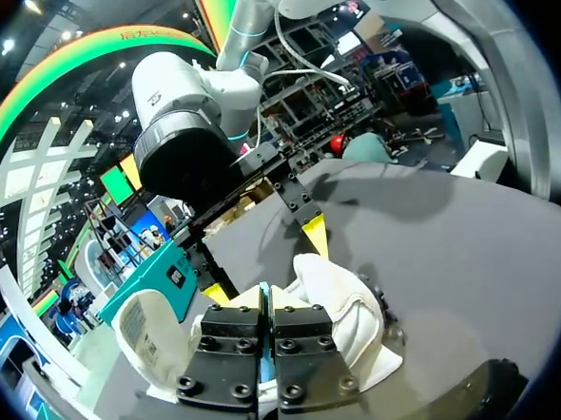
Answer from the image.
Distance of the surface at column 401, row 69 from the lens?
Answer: roughly 3.22 metres
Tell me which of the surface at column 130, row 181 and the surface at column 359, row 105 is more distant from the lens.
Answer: the surface at column 130, row 181
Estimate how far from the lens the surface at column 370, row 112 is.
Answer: roughly 2.26 metres
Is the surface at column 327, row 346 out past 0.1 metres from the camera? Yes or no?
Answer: no
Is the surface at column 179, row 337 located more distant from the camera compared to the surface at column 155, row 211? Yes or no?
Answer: no
